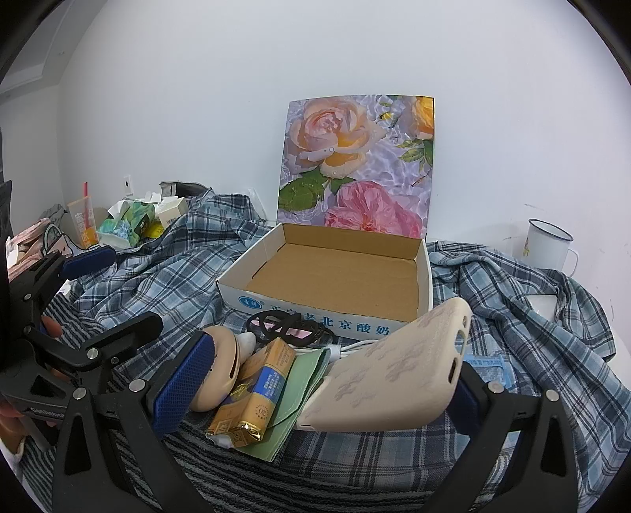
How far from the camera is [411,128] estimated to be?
0.356 m

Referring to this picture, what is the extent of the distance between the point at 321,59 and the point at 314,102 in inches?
4.67

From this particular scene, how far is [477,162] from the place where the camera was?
380 millimetres

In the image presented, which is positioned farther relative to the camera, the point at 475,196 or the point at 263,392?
the point at 475,196

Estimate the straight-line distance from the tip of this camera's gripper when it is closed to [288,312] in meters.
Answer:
0.126

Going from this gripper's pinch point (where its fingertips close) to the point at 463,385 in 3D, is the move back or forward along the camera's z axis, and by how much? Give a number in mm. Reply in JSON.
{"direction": "back", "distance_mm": 62}

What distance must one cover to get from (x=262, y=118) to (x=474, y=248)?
53.8 cm

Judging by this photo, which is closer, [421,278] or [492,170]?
[421,278]

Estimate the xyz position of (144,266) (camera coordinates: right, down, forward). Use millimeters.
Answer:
(-298, 6, 349)

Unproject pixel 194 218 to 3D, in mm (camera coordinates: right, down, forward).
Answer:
(-242, -92, 438)

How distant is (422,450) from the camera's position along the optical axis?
12.8 cm

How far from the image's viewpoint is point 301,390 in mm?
145

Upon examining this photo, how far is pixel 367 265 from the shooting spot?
36.5cm

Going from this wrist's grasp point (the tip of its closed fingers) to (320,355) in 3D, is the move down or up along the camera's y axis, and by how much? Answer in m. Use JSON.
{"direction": "down", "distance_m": 0.031}

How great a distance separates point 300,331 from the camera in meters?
0.241

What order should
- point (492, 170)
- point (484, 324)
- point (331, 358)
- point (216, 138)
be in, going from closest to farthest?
point (331, 358) < point (484, 324) < point (492, 170) < point (216, 138)

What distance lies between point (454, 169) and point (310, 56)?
397mm

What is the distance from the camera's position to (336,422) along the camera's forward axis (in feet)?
0.310

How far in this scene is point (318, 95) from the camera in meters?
0.435

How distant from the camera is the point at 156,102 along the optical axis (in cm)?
57.6

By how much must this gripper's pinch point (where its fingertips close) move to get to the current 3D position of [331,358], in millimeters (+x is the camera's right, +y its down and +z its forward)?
(14, 49, 79)

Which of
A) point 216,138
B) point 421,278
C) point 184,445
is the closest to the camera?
point 184,445

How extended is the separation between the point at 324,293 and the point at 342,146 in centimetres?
27.9

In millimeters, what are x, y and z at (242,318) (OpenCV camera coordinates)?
(-86, 65, 276)

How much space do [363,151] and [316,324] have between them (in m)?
0.322

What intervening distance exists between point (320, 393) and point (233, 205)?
0.470 m

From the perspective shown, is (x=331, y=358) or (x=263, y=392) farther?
(x=331, y=358)
